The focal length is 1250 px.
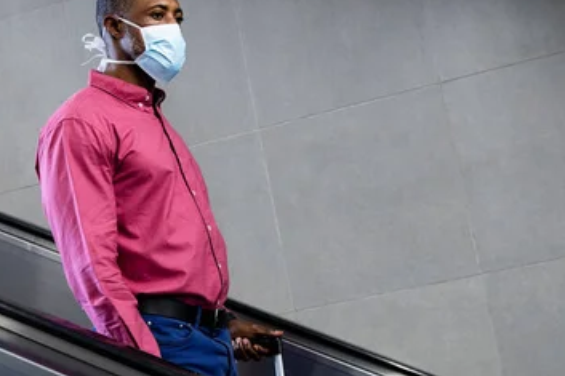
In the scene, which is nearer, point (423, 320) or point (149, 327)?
point (149, 327)

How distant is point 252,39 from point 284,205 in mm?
850

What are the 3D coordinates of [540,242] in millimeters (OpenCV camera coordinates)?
(1190, 251, 5746)

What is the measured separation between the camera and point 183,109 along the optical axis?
628 cm

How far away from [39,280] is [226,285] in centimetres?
201

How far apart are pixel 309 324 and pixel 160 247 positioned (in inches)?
123

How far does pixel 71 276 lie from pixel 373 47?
3370 mm

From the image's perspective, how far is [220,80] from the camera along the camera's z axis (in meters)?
6.25

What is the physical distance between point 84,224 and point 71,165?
6.0 inches

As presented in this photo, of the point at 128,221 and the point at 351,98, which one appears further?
the point at 351,98

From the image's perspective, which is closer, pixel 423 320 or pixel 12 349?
pixel 12 349

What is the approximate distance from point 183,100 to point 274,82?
1.58ft

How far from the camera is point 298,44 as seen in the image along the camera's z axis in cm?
616

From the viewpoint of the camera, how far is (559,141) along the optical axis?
5777mm

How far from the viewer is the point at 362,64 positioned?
19.9ft

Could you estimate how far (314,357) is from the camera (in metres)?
4.24

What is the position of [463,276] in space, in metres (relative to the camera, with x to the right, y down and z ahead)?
(0.85, 0.41, 5.83)

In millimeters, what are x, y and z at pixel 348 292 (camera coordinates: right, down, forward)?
(316, 501, 5986)

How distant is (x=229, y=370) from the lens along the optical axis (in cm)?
309

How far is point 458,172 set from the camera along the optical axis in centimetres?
589

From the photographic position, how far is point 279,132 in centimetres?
614
